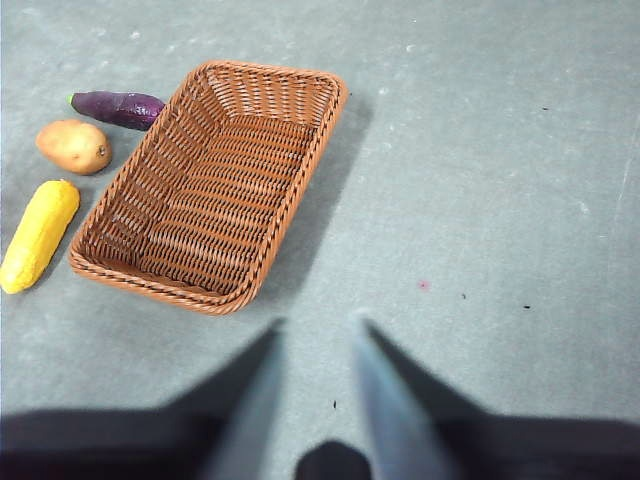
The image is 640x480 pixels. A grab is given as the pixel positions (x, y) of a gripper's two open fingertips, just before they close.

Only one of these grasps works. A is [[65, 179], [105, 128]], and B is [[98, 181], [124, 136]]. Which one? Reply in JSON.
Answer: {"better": "A", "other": "slips"}

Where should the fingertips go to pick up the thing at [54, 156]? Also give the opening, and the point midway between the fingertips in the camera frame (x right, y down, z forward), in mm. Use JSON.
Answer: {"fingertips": [[54, 179], [100, 124]], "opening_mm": 86, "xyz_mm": [-291, -102, 529]}

